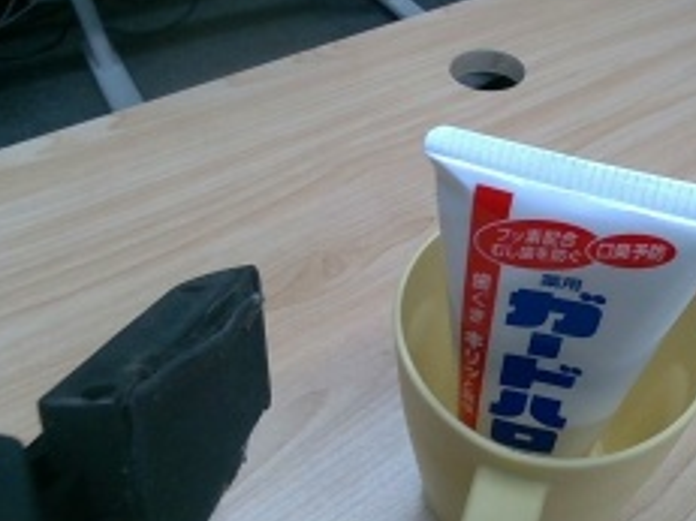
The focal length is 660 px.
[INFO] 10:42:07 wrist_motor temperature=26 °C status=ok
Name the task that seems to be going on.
Possibly handling a tube in a cup
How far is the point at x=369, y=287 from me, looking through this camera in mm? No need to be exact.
308 mm
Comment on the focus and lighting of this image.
The image is soft and slightly blurry, with fairly even, muted lighting.
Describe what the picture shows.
A white toothpaste tube with Japanese text stands in a pale yellow cup on a light wood-grain table, with a black gripper finger at the lower left.
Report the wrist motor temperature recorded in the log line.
26 °C
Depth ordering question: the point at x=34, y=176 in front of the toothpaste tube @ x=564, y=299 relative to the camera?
No
